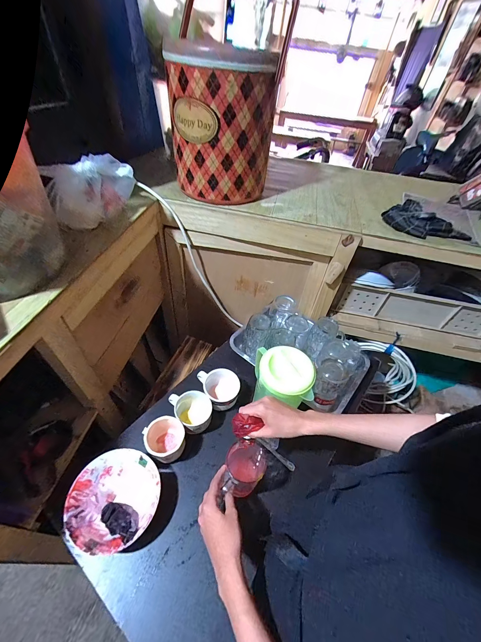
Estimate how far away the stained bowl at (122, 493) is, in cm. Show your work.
Edges: (112, 449), (112, 554)
True size ≈ 19.6 cm
Apparent size = 554 - 449 = 105 px
Focal length ≈ 260 px
Distance from the camera = focal length · true size / apparent size = 260 · 19.6 / 105 = 48.5 cm
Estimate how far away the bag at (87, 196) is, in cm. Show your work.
Edges: (40, 175), (134, 175)
True size ≈ 22.2 cm
Apparent size = 134 - 40 = 94 px
Distance from the camera = focal length · true size / apparent size = 260 · 22.2 / 94 = 61.4 cm
